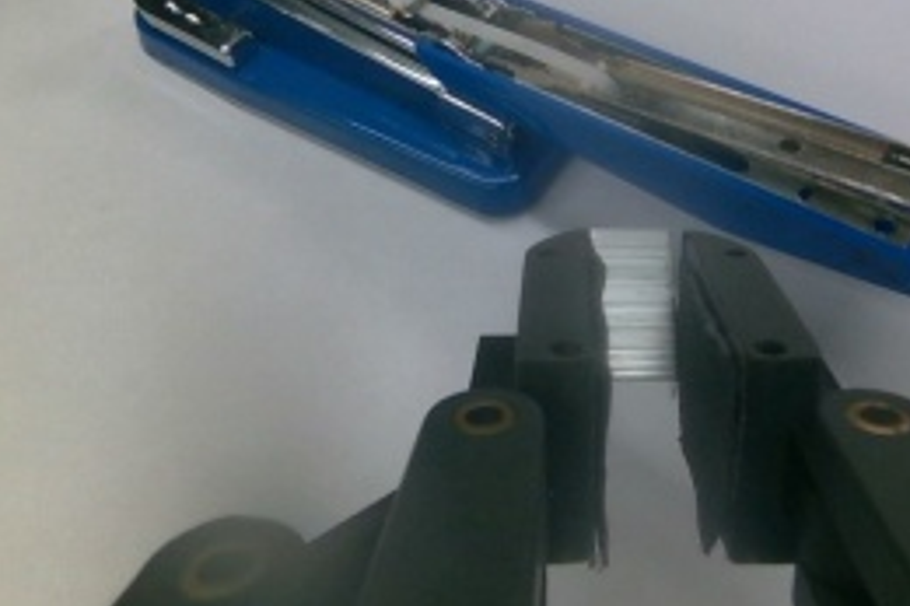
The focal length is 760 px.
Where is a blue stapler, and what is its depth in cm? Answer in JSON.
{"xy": [477, 85], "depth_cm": 16.5}
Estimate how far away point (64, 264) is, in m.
0.177
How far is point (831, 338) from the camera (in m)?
0.159
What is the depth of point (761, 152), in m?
0.139
